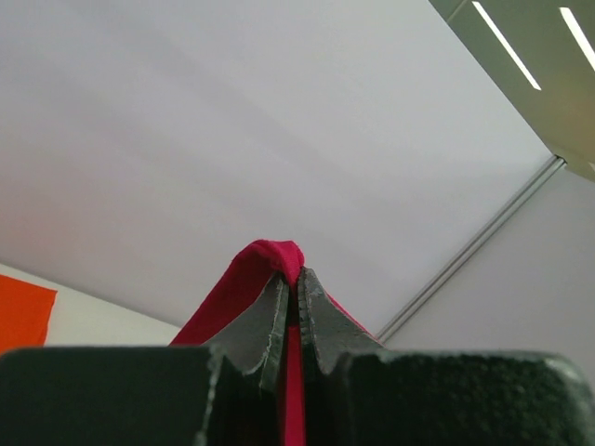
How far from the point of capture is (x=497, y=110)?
88.7 cm

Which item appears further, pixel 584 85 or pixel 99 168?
pixel 584 85

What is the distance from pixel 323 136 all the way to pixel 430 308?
56.4cm

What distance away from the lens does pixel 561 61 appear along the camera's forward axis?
2242 mm

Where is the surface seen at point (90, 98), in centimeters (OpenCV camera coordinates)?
(-35.6, -21.4, 70.6)

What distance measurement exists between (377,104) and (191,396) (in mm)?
844

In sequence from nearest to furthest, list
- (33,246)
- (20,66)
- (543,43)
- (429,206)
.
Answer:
(20,66), (33,246), (429,206), (543,43)

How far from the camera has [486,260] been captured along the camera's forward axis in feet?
3.33

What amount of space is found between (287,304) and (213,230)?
2.622 feet

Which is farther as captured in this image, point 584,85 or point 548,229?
point 584,85

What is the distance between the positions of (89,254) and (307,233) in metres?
0.47

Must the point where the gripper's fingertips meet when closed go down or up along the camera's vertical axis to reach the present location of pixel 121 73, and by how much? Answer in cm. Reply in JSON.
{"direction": "up", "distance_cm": 27.3}

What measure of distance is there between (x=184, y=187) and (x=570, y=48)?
2.33m

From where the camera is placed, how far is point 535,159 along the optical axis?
38.39 inches

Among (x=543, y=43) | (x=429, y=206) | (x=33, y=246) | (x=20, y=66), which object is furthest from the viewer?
(x=543, y=43)

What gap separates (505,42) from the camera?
2.24 m

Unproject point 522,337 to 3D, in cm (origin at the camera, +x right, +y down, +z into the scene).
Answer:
(49.1, 25.2, 88.6)

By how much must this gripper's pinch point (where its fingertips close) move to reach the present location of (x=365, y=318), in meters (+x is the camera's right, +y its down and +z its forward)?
(0.189, 0.246, 0.990)

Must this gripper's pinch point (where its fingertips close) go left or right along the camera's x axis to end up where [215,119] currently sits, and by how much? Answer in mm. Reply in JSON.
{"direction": "left", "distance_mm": 154}

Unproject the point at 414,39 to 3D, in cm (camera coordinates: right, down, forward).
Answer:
(21.8, -34.4, 77.2)

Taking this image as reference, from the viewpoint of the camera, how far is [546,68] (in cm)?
229.7

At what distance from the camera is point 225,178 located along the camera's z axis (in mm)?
836

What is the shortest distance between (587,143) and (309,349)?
2.98 meters

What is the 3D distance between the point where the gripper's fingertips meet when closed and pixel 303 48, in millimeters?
677

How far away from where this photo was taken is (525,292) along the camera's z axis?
0.92 meters

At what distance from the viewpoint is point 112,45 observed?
671 mm

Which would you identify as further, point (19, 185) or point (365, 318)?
point (365, 318)
